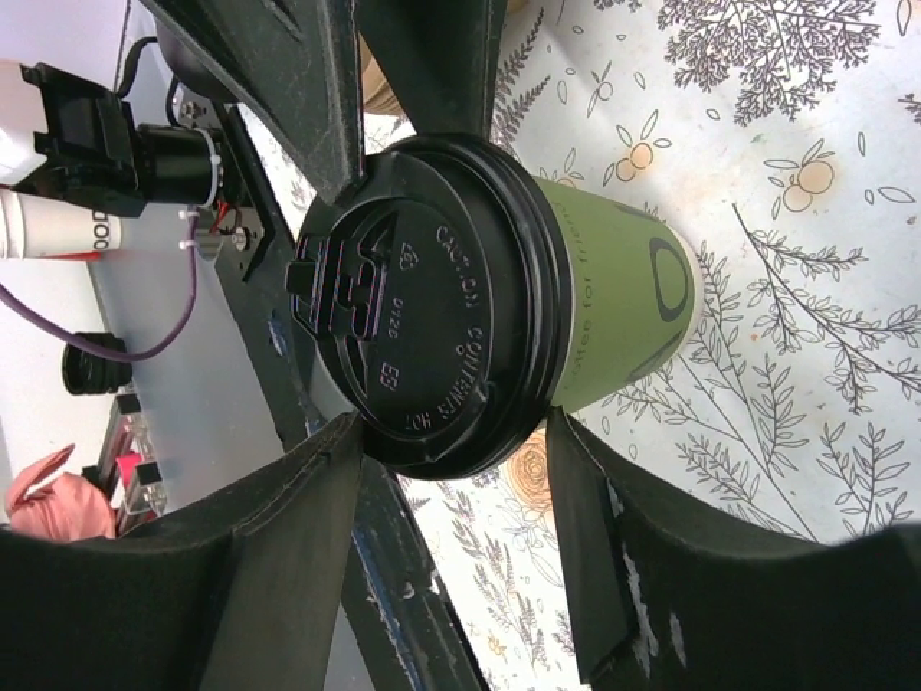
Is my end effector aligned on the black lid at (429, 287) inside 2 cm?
No.

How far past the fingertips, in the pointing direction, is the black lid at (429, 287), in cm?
1.6 cm or so.

